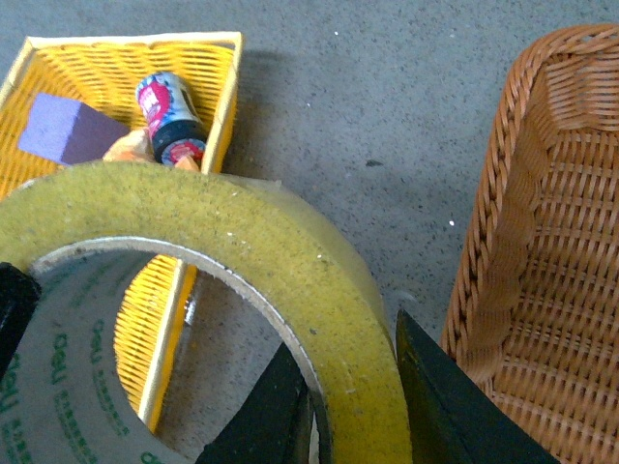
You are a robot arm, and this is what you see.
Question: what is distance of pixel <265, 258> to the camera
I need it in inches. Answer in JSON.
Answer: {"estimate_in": 2.8}

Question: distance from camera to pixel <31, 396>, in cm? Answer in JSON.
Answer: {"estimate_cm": 9.6}

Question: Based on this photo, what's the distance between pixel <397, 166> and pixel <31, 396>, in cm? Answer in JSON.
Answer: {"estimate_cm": 26.7}

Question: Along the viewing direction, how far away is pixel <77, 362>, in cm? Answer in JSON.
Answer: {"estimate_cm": 11.0}

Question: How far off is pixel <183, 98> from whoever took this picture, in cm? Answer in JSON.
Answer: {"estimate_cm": 34.1}

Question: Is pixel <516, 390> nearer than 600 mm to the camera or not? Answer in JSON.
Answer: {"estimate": true}

